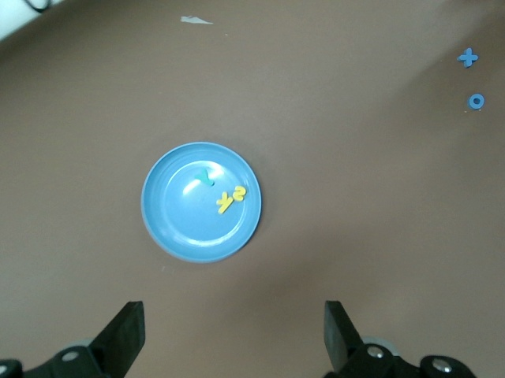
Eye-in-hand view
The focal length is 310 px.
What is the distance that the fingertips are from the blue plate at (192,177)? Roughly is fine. Close to 38 cm.
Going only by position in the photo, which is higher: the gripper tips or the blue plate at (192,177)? The blue plate at (192,177) is higher in the photo.
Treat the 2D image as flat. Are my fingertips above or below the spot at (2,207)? The fingertips appear below the spot at (2,207) in the 2D image.
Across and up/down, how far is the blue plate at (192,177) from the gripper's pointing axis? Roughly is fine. You'd move 10 cm left and 6 cm up.
